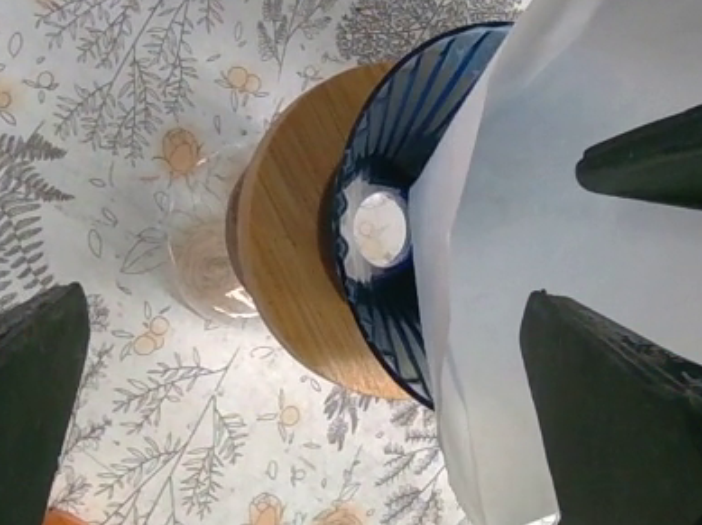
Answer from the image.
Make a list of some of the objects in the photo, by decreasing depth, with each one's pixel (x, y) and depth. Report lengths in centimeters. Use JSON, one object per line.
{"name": "round wooden lid", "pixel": [275, 230], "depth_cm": 21.5}
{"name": "blue striped bowl", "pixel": [403, 121], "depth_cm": 17.2}

